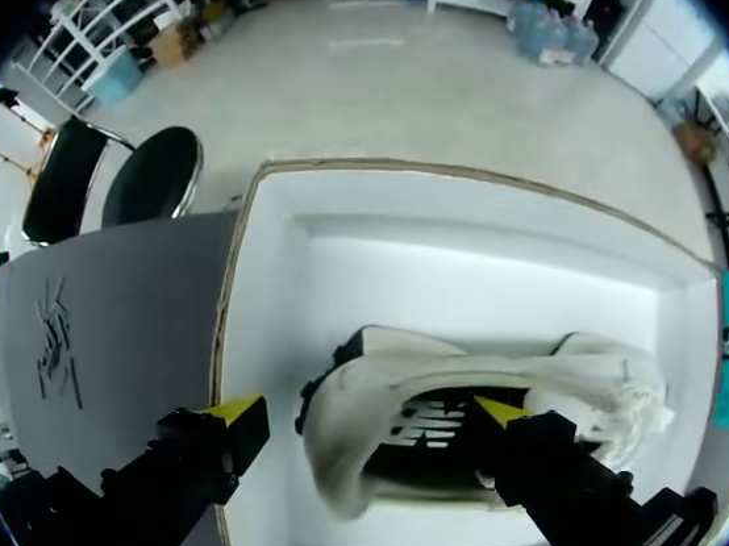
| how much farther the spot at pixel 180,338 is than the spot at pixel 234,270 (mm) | 92 |
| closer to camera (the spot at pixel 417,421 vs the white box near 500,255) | spot at pixel 417,421 |
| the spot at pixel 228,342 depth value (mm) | 107 |
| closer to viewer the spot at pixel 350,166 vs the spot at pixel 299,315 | spot at pixel 350,166 |
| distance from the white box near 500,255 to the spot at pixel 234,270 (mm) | 180 |
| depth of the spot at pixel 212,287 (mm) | 209 |
